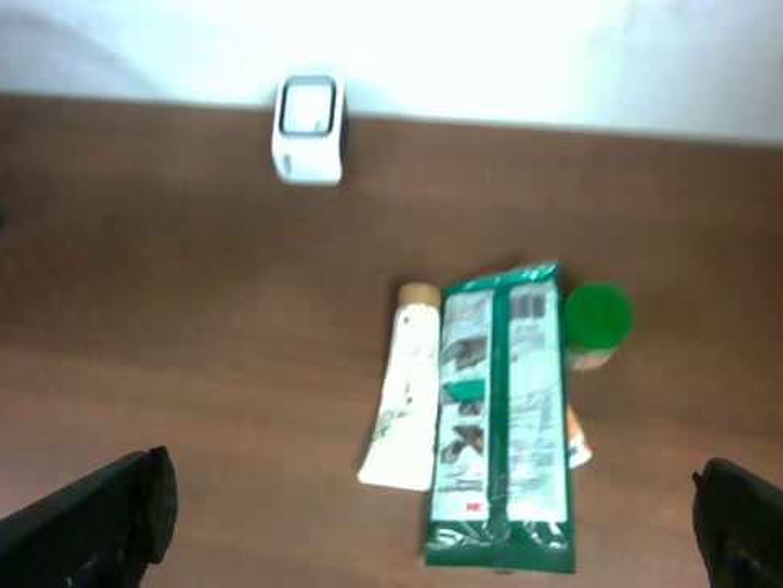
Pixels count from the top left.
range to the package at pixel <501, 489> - 47.7 centimeters
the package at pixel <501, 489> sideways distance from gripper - right by 6.9 centimeters
